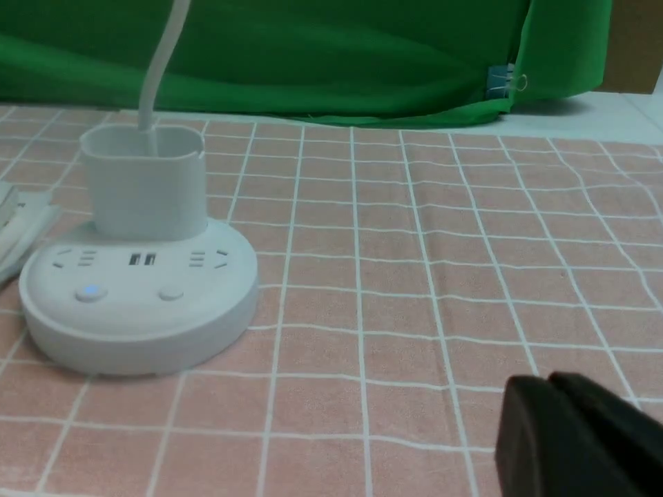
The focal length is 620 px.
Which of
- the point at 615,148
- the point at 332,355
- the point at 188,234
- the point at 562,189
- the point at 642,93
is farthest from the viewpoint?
the point at 642,93

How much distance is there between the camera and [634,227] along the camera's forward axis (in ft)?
1.66

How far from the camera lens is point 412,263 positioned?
44.1 centimetres

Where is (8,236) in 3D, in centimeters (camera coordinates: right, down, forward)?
(-21.9, -0.8, 42.2)

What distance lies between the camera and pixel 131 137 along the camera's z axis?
1.218ft

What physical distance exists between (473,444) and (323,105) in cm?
42.8

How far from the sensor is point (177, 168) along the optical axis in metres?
0.36

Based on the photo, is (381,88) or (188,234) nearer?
(188,234)

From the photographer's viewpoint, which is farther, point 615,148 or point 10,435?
point 615,148

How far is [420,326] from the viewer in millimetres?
386

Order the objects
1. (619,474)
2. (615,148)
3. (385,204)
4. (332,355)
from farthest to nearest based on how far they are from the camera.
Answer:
(615,148), (385,204), (332,355), (619,474)

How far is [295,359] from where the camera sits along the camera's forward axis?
13.88 inches

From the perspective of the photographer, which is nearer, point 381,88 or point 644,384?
point 644,384

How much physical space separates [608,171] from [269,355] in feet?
1.30

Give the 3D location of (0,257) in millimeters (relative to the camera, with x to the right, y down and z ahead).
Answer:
(-213, 6, 401)

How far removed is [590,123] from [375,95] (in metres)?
0.23

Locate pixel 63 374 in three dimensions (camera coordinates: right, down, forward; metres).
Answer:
(-0.143, 0.067, 0.330)

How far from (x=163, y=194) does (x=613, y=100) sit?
0.60 m

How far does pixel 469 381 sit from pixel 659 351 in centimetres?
12.5

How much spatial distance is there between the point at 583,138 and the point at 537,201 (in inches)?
6.38

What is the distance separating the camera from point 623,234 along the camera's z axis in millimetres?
494

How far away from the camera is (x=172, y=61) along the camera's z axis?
63.9 cm

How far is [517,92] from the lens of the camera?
676 millimetres
